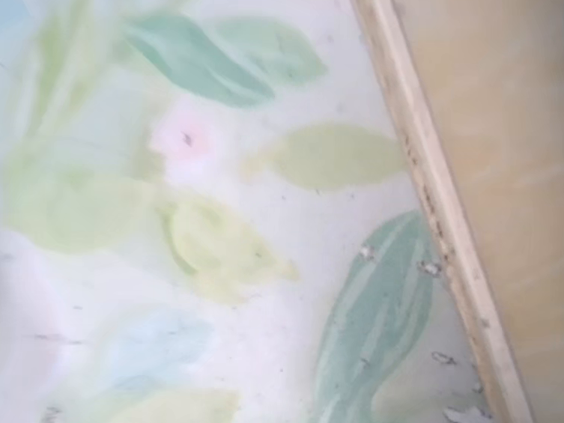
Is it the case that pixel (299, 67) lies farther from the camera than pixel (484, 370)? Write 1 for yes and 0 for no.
1
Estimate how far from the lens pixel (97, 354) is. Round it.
14 centimetres.
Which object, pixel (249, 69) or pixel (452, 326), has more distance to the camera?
Pixel (249, 69).
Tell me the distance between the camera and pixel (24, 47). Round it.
16 centimetres.
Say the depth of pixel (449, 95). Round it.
12 centimetres.
